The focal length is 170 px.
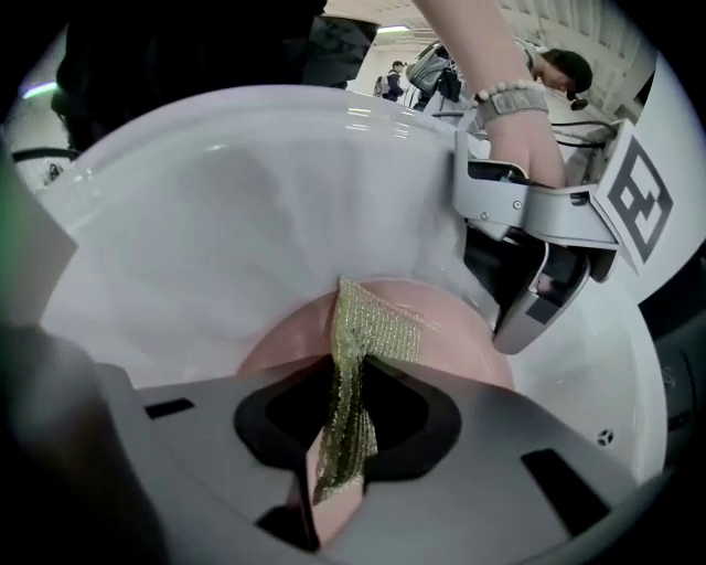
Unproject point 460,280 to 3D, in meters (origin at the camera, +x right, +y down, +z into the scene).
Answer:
(0.131, 0.005, 0.183)

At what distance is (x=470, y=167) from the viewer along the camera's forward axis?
7.8cm

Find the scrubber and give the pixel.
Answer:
(375, 326)

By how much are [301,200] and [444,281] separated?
0.172 metres

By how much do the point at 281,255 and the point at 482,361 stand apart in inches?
8.01

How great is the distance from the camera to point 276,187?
0.250ft

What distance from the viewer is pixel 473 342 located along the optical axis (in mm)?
134

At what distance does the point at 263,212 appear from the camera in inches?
3.11

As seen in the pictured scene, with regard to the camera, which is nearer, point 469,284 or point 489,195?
point 489,195

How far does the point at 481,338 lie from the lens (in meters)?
0.131

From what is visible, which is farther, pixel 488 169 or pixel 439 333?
pixel 439 333

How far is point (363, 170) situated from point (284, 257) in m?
0.072

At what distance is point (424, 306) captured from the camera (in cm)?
14.1

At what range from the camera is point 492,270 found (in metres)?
0.125

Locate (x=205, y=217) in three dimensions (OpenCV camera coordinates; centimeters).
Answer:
(-7.6, -3.0, 6.5)

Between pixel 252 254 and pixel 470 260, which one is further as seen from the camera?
pixel 470 260

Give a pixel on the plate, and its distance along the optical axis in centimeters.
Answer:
(441,332), 14.0 centimeters

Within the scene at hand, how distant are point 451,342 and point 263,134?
8.18 inches

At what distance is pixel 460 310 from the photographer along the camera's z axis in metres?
0.135
